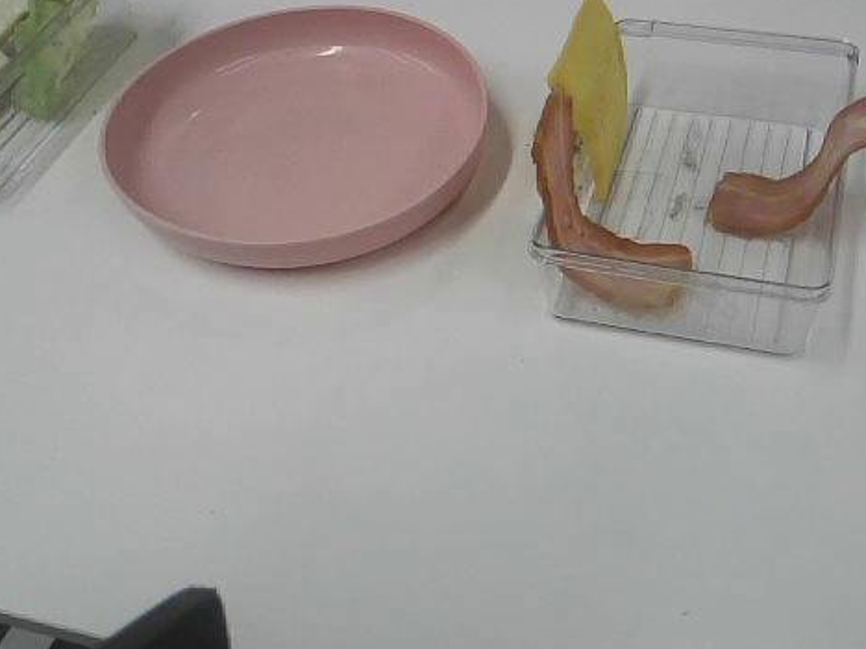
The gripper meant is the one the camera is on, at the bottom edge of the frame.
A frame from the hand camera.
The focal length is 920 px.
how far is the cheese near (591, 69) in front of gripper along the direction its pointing 377 millimeters.
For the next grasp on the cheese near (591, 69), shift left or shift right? Right.
